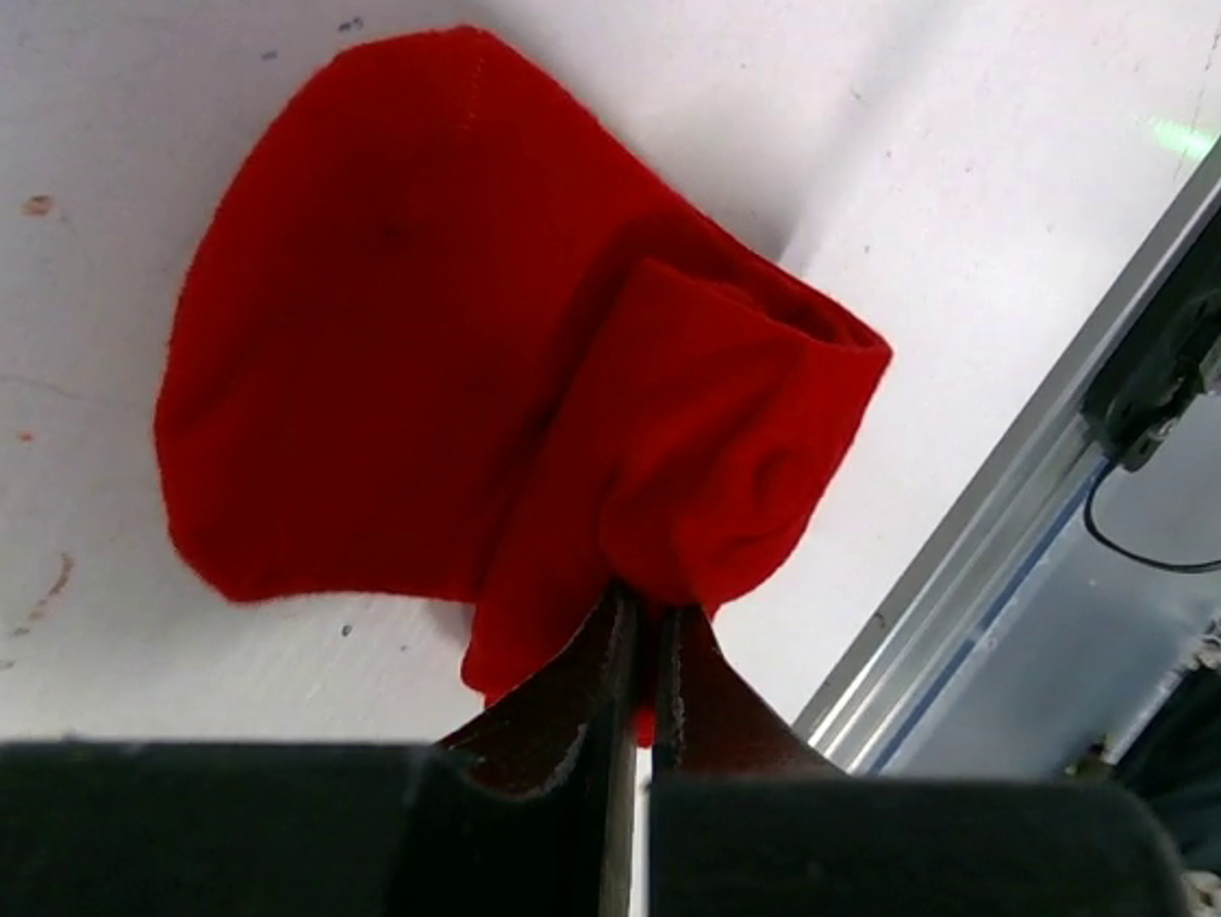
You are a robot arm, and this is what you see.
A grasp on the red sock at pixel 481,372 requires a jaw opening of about 8.5 centimetres.
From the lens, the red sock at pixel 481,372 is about 12.4 centimetres away.
